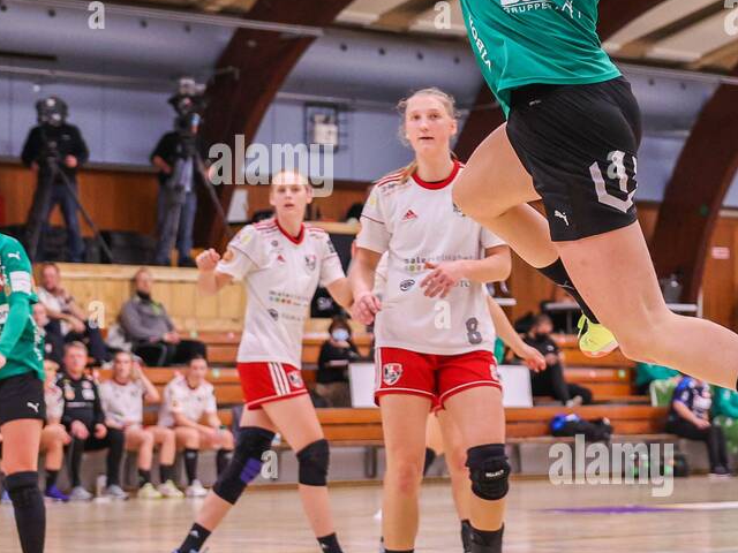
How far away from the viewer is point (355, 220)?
79.8 ft

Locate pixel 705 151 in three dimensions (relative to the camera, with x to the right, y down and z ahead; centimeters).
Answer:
(527, -197, 2878)

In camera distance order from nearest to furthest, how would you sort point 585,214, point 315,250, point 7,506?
point 585,214
point 315,250
point 7,506

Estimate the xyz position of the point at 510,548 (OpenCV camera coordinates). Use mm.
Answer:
(838, 1623, 10937)

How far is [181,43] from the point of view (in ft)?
78.3

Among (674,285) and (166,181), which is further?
(674,285)

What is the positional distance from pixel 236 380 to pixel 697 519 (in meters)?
8.65

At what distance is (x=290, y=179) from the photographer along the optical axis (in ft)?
29.8

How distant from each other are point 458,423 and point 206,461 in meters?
13.0

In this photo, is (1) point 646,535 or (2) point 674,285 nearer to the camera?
(1) point 646,535

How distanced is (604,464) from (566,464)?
53 cm

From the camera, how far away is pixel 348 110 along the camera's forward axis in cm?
2640

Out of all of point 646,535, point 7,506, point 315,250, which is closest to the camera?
point 315,250

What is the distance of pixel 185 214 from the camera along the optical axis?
75.2 ft

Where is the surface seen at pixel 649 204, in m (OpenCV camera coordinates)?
(4.67, -1.21, 30.54)

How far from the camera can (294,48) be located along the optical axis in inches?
929

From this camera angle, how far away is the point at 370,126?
26.8 meters

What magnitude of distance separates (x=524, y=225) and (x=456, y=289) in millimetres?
1607

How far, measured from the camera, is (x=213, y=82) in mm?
24338

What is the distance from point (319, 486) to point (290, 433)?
0.30 m

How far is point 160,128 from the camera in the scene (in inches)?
973

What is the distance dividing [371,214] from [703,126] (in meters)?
22.1
